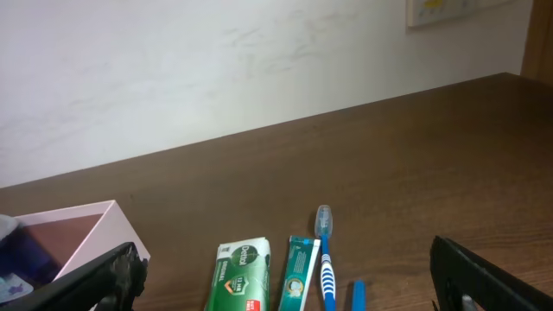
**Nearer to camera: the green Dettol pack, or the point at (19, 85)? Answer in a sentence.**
The green Dettol pack is nearer the lens.

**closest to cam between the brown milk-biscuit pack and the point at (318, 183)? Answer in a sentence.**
There isn't a brown milk-biscuit pack in this view.

